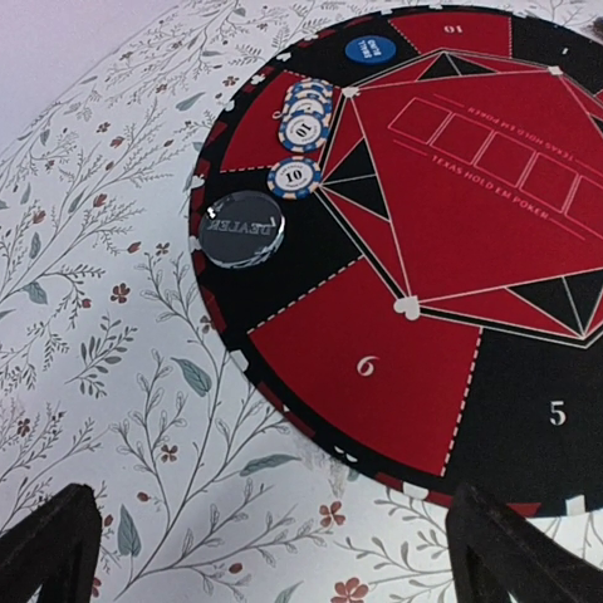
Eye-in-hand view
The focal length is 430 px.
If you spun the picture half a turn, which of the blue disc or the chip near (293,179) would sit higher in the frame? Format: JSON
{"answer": "the chip"}

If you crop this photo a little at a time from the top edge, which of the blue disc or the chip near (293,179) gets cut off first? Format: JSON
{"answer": "the blue disc"}

